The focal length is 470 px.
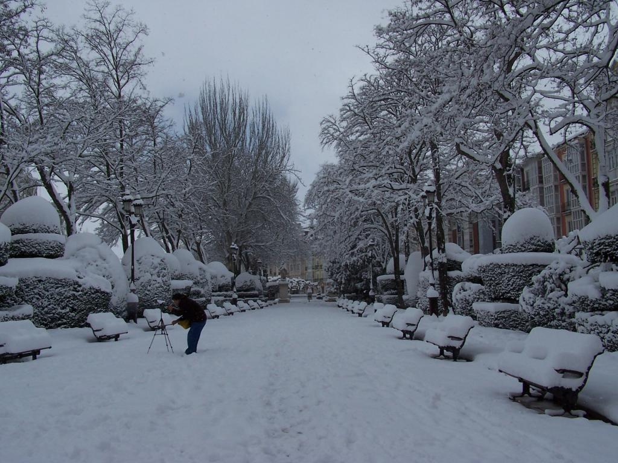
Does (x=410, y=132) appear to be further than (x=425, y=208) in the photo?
No

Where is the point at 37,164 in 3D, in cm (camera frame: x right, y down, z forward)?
(-988, -245, 1719)

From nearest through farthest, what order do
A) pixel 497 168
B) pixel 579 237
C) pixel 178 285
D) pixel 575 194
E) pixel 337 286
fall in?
pixel 579 237 → pixel 575 194 → pixel 497 168 → pixel 178 285 → pixel 337 286

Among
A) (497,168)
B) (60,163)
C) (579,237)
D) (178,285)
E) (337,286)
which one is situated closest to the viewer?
(579,237)

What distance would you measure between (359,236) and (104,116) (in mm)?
20000

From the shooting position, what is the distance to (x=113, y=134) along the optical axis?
21.3 m

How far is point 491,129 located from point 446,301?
6450 mm

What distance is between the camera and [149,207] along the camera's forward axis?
26.9 m

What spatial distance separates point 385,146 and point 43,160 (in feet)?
43.6

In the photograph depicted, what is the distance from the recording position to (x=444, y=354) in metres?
9.85

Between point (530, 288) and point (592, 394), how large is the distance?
221 inches

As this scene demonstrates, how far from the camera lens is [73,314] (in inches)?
550

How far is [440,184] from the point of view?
1992 cm

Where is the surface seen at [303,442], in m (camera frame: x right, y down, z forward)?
(-0.05, 1.99, 4.46)

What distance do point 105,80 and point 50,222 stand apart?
1138cm

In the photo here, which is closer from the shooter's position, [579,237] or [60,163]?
[579,237]

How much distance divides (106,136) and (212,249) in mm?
31338

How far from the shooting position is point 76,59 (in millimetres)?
22000

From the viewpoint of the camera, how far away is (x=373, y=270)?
37.2m

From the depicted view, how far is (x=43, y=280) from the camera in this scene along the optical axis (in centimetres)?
1351

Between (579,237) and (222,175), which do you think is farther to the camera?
(222,175)

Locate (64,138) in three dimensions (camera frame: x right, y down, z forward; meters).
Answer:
(-9.42, -3.57, 18.17)

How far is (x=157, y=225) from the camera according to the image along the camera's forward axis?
3412cm
